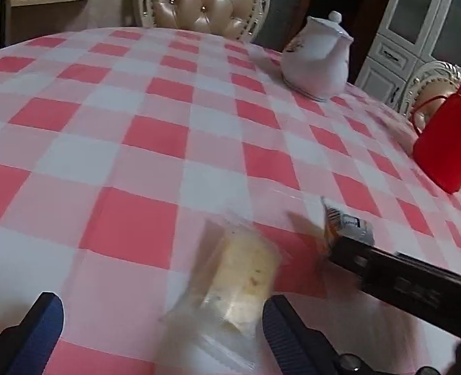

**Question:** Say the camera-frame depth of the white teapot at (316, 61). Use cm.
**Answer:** 50.3 centimetres

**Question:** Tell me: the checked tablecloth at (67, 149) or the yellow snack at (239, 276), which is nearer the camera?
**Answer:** the yellow snack

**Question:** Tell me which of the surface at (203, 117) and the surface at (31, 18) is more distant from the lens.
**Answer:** the surface at (31, 18)

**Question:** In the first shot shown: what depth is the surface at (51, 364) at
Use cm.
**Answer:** 10.9 centimetres

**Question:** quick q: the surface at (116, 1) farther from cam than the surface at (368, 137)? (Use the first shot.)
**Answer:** yep

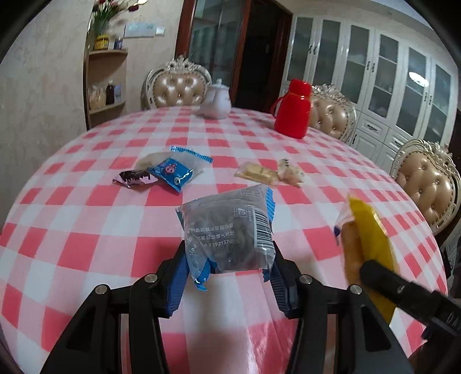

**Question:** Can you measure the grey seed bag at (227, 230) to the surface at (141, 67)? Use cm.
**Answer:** 145.6 centimetres

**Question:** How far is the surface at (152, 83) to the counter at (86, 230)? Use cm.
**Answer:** 131.9 centimetres

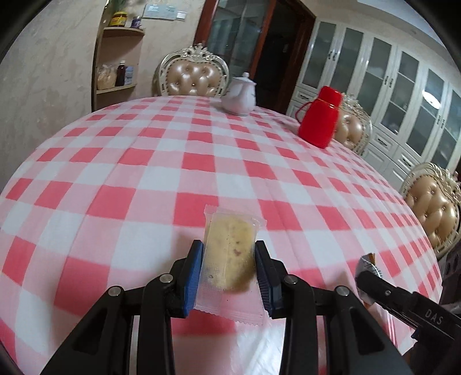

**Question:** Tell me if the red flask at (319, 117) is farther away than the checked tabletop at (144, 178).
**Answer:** yep

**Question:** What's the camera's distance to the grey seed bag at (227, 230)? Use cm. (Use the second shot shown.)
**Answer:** 10.0 centimetres

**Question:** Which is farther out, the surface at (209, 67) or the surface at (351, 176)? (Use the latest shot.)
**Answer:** the surface at (209, 67)

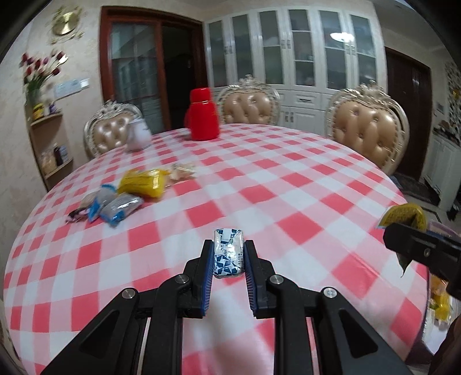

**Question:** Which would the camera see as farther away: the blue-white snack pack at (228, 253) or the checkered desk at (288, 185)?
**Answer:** the checkered desk

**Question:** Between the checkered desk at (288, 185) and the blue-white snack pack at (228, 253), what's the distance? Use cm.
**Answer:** 30.1 centimetres

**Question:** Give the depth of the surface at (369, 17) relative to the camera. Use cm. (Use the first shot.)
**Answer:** 197.4 centimetres

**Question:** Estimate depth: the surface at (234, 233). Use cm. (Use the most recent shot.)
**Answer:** 12.4 centimetres

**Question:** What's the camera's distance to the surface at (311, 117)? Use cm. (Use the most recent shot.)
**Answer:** 179.7 centimetres

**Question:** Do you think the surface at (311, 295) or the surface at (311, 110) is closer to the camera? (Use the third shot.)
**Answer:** the surface at (311, 295)

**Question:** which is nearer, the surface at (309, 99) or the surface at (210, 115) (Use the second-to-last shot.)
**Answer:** the surface at (210, 115)

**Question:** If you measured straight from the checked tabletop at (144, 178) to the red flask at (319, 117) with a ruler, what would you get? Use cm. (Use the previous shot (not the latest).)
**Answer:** 61.6 centimetres

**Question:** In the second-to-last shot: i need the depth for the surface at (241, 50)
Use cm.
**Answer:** 137.0 centimetres

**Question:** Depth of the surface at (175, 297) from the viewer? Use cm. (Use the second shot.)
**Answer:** 7.8 centimetres

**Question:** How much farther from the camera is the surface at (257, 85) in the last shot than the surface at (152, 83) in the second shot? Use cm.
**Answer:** 18.5 centimetres

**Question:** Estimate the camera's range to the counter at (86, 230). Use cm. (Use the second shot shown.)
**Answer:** 19.1 centimetres

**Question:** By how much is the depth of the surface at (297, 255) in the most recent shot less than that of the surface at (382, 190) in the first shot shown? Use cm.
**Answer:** 16.6 centimetres

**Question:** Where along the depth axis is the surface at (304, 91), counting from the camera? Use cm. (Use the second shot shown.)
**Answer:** 55.7 centimetres

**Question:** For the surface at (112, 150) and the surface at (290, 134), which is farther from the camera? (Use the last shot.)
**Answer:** the surface at (112, 150)

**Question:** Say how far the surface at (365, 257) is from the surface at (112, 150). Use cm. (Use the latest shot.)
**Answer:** 121.7 centimetres

